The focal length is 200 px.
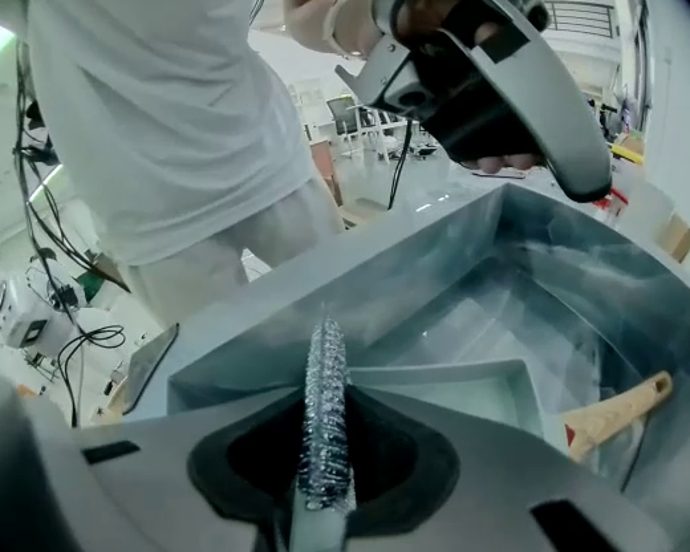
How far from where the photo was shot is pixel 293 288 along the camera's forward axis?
0.446 feet

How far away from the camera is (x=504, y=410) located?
0.137 m

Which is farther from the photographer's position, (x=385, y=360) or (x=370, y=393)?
(x=385, y=360)

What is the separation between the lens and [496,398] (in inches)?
5.81

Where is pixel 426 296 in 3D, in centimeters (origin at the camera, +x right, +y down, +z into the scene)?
(10.0, 2.4, 23.6)

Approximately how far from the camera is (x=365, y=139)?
11.137 feet

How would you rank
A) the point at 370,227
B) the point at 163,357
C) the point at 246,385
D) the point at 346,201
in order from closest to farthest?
the point at 163,357 → the point at 246,385 → the point at 370,227 → the point at 346,201

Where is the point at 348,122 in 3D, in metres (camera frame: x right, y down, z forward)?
(0.094, -2.912, 3.329)

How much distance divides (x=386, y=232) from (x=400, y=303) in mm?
79

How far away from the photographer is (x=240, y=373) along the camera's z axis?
12.9 centimetres

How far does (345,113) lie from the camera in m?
3.225

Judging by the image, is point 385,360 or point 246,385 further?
point 385,360

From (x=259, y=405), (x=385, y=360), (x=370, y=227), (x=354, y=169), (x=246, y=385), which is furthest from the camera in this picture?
(x=354, y=169)

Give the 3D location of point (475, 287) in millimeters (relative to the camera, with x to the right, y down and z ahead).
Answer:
(181, 13, 252)

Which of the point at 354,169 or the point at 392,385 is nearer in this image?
the point at 392,385

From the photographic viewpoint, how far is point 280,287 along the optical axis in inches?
5.48

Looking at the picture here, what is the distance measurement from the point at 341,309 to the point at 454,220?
143 mm

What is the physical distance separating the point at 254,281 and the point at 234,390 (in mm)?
91

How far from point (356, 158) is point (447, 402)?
404.1cm

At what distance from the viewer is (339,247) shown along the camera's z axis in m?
0.163

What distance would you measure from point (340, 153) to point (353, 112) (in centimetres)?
82.9

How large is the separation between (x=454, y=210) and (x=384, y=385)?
0.184m

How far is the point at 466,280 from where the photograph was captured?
0.262m
